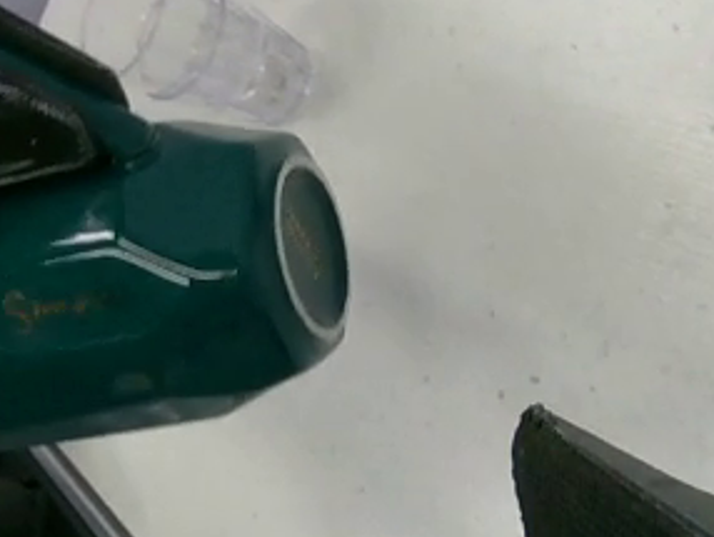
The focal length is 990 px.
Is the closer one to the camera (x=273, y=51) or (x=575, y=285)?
(x=575, y=285)

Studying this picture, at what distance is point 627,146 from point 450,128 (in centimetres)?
8.3

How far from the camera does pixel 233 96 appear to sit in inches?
18.73

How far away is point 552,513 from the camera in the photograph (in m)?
0.137

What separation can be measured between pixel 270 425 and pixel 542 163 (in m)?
0.177

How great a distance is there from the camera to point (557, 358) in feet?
1.271

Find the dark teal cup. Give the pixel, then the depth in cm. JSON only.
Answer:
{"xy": [106, 295], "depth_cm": 21.8}

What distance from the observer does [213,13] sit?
447mm

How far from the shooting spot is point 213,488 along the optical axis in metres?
0.489

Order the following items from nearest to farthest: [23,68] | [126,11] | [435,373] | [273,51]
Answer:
[23,68], [435,373], [126,11], [273,51]

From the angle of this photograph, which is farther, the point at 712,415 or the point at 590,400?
the point at 590,400

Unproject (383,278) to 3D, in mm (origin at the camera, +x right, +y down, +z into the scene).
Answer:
(11, 5, 449)

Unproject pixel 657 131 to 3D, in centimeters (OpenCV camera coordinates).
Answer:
(11.0, -5.0, 38.1)

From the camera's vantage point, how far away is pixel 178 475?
0.508 meters

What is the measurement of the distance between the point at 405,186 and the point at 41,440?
0.799 feet

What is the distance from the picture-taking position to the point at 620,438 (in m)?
0.365

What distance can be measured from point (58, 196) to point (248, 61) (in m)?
0.255

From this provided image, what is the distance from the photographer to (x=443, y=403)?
415 millimetres
